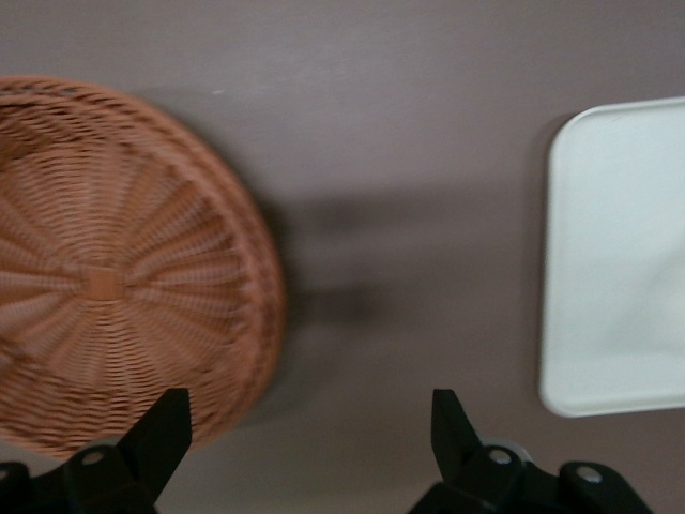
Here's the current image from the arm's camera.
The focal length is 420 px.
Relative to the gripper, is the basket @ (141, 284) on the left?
Yes
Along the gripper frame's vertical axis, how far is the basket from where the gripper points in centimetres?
0.7 up
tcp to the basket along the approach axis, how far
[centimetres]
17.0
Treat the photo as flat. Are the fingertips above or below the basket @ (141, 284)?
Below
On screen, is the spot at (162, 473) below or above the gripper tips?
Below
